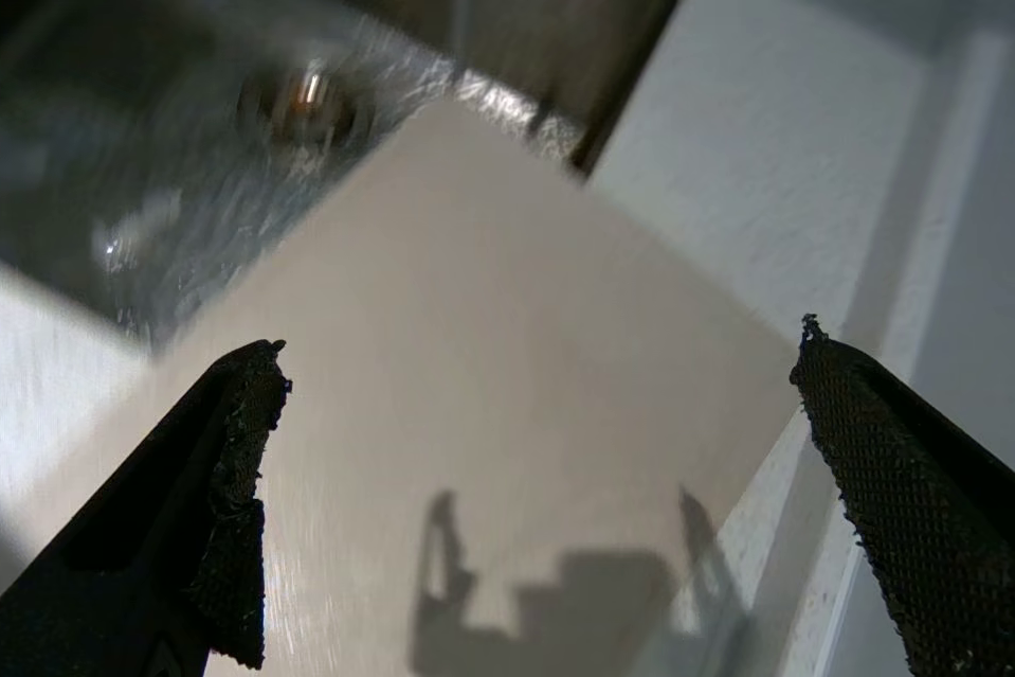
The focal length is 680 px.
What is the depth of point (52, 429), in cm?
29.3
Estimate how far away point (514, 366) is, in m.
0.321
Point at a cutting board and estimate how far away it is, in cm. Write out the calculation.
Location: (543, 398)
Edge pixels: (229, 289), (632, 656)
Size in pixels = sqrt((632 - 229)^2 + (656 - 289)^2) = 545 px
Actual size: about 24.6 cm
Distance = focal length * actual size / size in pixels = 680 * 24.6 / 545 = 30.7 cm
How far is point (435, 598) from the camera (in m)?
0.291
